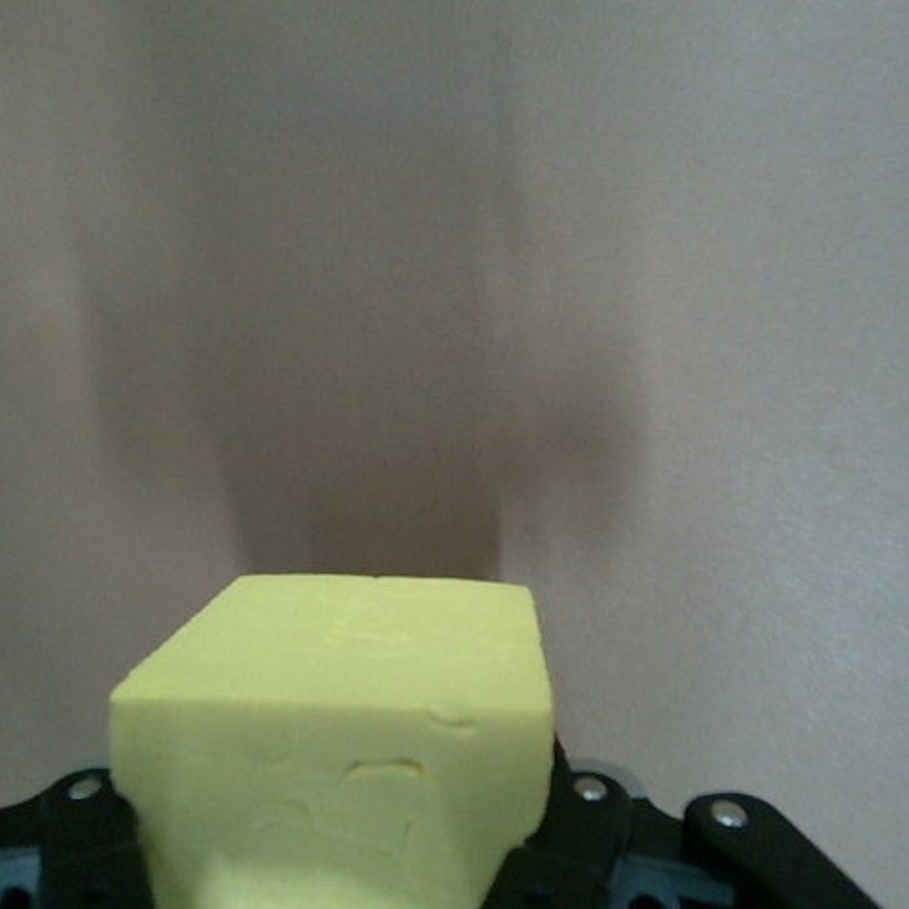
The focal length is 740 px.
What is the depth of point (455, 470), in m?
0.192
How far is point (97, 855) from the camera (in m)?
0.090
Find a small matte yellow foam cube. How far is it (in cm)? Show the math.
Location: (332, 743)
Opposite edges: (110, 742), (552, 742)
Apparent span = 552 − 110 = 442 px
Real span ≈ 6.1 cm
Depth = focal length × real span ÷ apparent span = 740 × 6.1 ÷ 442 = 10.2 cm
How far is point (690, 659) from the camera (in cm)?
18.5
